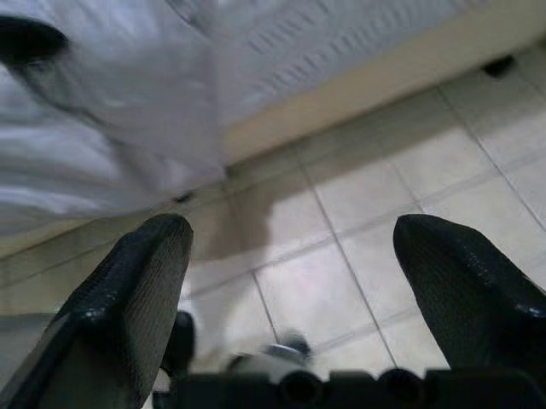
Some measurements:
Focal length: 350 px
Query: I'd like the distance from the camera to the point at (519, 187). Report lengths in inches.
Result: 28.1 in.
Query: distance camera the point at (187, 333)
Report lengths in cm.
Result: 68.1 cm.
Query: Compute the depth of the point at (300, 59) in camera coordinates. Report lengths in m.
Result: 0.514 m.
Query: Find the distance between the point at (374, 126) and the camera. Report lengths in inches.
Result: 31.8 in.
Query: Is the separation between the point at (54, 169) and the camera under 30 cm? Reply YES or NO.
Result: NO.
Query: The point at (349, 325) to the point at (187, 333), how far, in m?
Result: 0.315 m.
